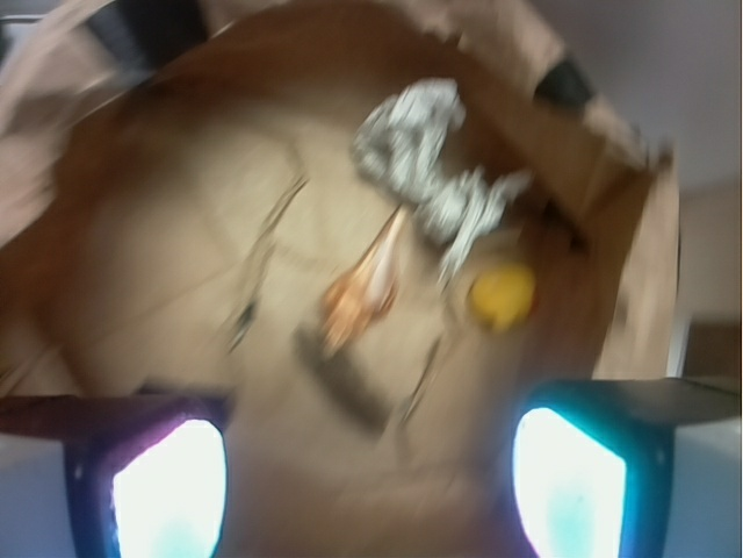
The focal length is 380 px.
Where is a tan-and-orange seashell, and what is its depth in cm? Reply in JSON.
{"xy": [360, 297], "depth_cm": 18.6}
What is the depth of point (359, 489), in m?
0.202
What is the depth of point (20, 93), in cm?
9.7
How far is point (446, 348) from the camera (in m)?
0.214
